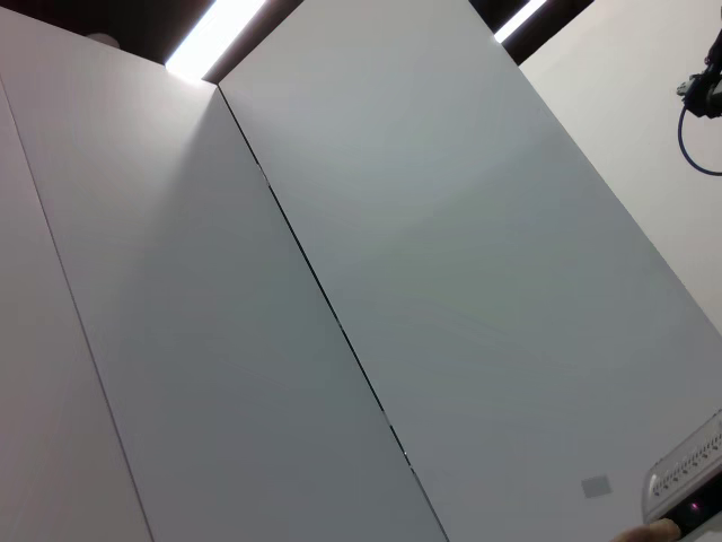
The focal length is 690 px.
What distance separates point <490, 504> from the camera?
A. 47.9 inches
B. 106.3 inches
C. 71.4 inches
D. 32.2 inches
D
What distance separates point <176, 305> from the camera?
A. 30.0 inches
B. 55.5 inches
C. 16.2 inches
A
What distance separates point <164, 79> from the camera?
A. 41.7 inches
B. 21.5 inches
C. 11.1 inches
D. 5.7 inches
A
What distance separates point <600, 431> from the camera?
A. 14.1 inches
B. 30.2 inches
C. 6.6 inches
B
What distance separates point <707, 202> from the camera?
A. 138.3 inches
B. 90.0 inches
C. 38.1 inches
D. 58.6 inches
B
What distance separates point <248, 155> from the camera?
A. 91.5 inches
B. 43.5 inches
B
